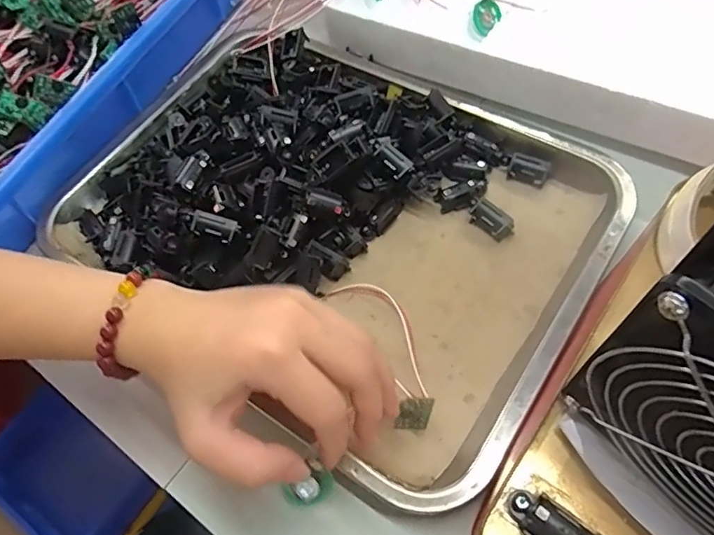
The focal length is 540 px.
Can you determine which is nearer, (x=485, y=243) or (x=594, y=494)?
(x=594, y=494)

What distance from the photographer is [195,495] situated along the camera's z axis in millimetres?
310

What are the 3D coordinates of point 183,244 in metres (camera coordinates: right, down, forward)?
(-0.110, -0.015, 0.342)

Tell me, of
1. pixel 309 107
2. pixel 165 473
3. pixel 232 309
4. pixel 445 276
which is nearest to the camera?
pixel 232 309

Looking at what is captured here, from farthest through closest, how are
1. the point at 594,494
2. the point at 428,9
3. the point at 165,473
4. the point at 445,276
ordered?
the point at 428,9 → the point at 445,276 → the point at 165,473 → the point at 594,494

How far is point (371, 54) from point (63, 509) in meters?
0.782

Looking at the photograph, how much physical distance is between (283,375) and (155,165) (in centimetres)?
22.6

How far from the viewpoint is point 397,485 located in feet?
0.905

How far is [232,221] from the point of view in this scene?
338 mm

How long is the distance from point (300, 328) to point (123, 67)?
0.281m

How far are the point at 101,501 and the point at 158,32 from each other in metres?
0.686

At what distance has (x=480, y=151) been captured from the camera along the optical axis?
15.02 inches

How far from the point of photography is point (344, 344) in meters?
0.248

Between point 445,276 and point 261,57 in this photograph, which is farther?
point 261,57

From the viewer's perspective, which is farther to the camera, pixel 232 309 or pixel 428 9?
pixel 428 9

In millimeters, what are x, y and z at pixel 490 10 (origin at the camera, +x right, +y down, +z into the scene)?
(106, -205, 430)

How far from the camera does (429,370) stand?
1.058 ft

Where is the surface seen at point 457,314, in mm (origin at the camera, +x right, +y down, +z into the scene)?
(63, 30, 339)

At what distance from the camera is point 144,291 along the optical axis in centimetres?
27.7

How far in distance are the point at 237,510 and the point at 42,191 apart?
0.259m

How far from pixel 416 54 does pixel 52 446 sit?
80.7 centimetres

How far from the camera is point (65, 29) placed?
1.357 ft

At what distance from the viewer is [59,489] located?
0.817 metres
